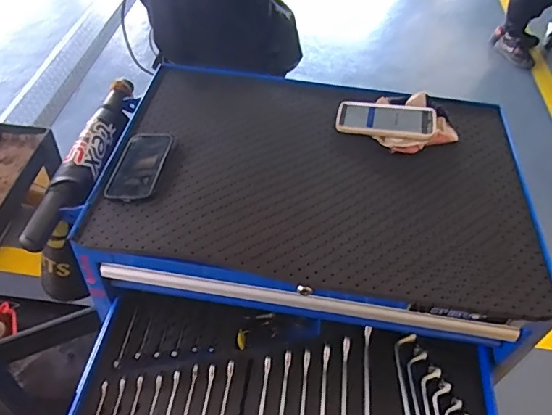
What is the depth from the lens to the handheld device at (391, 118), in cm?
86.6
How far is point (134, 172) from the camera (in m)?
0.76
